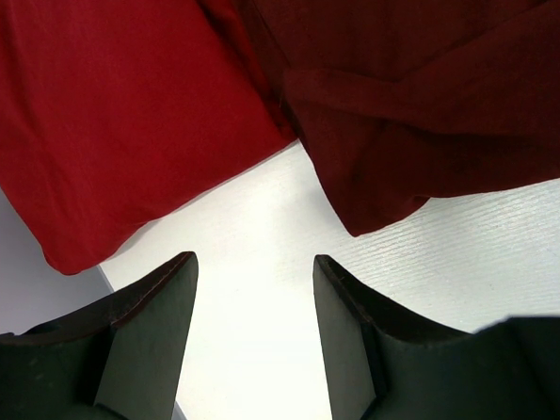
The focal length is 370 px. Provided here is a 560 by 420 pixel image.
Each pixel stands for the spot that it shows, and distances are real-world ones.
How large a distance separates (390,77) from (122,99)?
0.158 metres

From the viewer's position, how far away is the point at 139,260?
1.069 feet

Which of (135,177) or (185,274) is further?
(135,177)

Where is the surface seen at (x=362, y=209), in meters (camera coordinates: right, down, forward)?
(0.048, 0.000, 0.215)

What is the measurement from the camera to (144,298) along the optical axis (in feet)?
0.306

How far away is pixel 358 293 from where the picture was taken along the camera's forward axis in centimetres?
9.9

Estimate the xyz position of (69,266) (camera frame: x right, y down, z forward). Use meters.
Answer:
(-0.187, 0.050, 0.317)

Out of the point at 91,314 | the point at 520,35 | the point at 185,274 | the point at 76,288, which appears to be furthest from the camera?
the point at 76,288

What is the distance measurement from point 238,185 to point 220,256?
6.2 centimetres

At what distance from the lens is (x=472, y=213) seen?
21.1 cm

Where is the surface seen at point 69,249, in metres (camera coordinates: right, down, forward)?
(-0.180, 0.033, 0.306)

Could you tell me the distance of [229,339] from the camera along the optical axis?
12.36 inches

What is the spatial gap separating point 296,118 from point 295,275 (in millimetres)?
114

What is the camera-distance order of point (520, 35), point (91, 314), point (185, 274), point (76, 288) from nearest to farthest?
1. point (91, 314)
2. point (185, 274)
3. point (520, 35)
4. point (76, 288)

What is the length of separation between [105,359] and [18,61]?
0.296m

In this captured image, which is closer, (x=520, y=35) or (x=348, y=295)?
(x=348, y=295)

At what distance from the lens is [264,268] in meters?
0.277

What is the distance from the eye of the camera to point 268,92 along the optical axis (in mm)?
220

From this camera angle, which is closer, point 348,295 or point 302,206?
point 348,295

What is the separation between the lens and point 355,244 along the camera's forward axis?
0.243 meters

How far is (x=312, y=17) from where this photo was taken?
20.6cm

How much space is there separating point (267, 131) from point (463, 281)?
14.8 cm

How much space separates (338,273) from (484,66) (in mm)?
125
